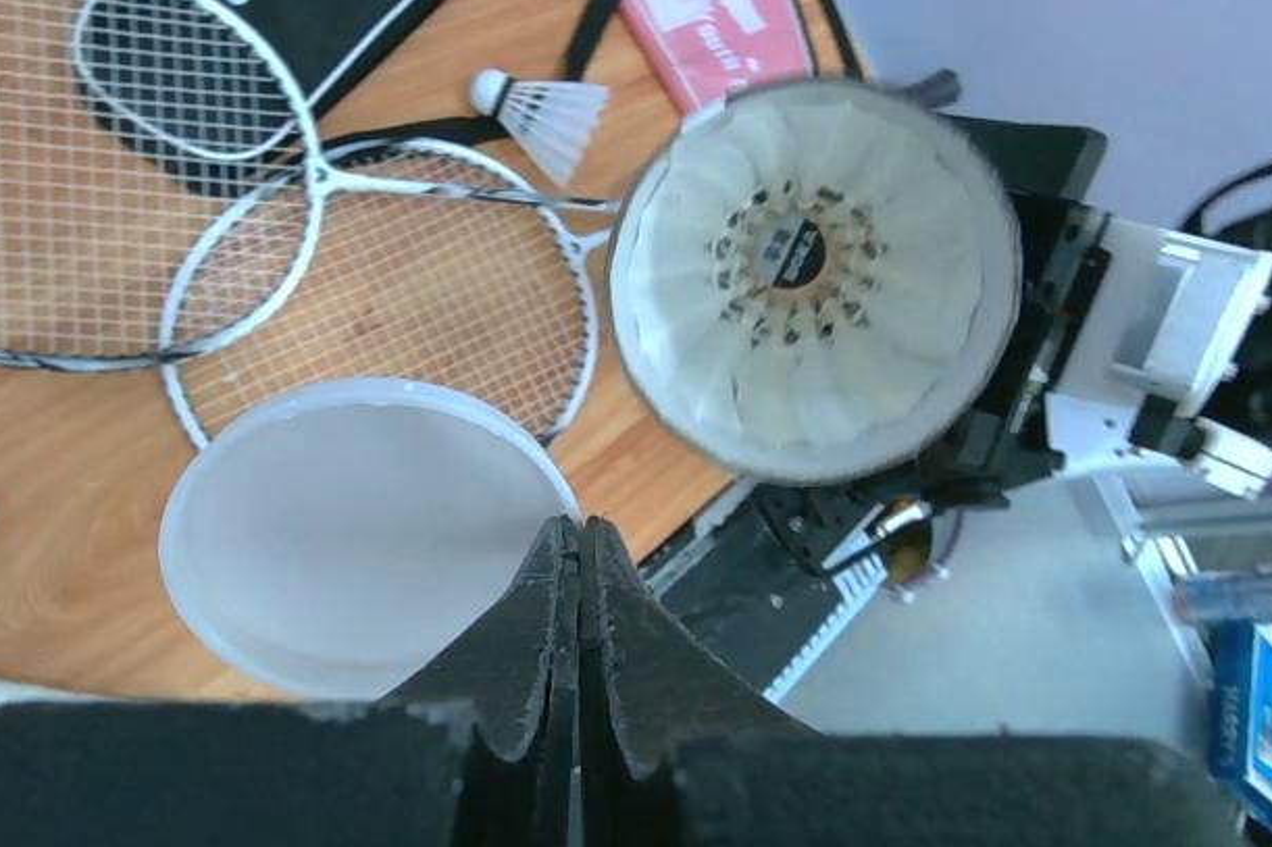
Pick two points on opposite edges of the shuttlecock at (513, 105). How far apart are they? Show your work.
Real size: about 7.3 cm
Opposite edges: (473, 88), (587, 138)
Size in the image = sqrt((587 - 473)^2 + (138 - 88)^2) = 124 px
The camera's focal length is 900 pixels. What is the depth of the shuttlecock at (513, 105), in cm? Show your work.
Depth = focal length * real size / size in the image = 900 * 7.3 / 124 = 53.0 cm
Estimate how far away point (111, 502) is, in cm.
40.7
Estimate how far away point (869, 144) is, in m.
0.136
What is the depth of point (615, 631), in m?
0.094
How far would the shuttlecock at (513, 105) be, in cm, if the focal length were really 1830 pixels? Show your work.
Depth = focal length * real size / size in the image = 1830 * 7.3 / 124 = 107.7 cm
